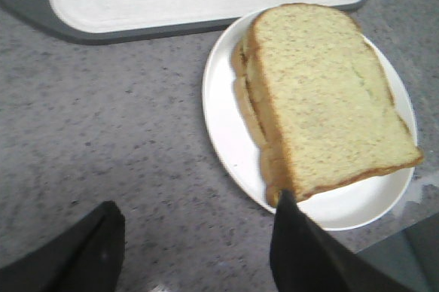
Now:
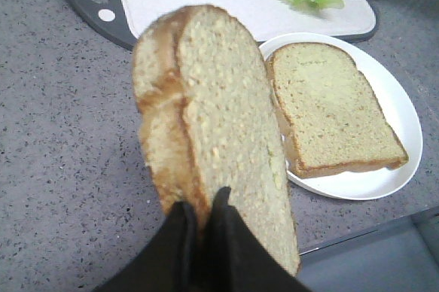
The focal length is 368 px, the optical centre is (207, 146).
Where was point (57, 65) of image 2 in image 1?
out of view
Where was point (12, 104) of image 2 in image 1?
out of view
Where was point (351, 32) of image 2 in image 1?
[339, 2]
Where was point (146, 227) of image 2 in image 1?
out of view
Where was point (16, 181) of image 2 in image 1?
out of view
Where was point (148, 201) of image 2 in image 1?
hidden
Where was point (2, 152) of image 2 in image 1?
out of view
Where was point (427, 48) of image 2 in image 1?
[422, 19]
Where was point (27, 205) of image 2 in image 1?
out of view
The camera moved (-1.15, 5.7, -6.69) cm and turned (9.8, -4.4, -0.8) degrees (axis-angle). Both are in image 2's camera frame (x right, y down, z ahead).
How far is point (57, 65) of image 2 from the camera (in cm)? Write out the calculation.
In image 1: out of view, so can't triangulate
Estimated depth ≈ 31.7 cm
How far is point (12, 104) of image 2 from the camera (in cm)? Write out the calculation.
In image 1: out of view, so can't triangulate
Estimated depth ≈ 29.0 cm
